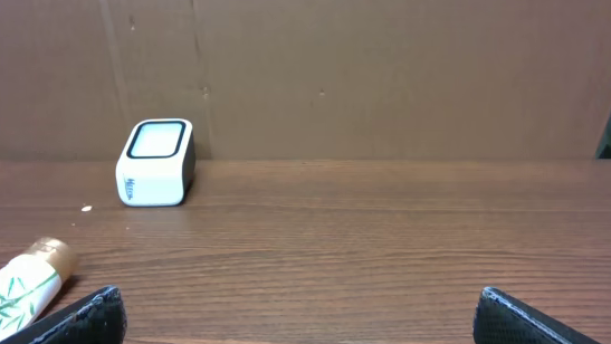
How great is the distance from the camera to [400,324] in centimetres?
31.4

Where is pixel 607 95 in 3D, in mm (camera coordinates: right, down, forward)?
(491, -125, 596)

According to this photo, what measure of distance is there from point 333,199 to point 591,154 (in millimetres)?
485

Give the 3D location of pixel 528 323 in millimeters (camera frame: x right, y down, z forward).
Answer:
(46, 31, 74)

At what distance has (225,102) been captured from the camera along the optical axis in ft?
2.001

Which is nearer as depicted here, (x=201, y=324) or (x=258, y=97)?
(x=201, y=324)

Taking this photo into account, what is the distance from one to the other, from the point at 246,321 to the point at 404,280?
0.160 metres

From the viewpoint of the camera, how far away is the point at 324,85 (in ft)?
1.952

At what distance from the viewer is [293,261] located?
39.1 cm

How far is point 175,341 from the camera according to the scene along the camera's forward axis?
0.977 feet

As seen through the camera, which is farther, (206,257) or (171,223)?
(171,223)

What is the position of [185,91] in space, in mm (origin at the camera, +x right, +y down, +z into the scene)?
(-200, -136, 602)

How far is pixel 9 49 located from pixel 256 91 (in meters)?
0.409

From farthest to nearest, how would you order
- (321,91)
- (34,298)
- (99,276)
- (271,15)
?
1. (321,91)
2. (271,15)
3. (99,276)
4. (34,298)

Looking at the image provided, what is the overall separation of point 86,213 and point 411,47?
1.746 ft

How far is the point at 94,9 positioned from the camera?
549 mm

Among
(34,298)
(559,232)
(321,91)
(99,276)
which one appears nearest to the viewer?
(34,298)

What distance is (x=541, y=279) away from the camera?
0.364 meters

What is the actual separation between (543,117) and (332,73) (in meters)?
0.364

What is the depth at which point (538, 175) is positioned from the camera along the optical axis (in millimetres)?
582

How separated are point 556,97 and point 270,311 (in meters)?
0.575

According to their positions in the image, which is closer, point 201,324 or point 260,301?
point 201,324

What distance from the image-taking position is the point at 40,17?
0.555 m
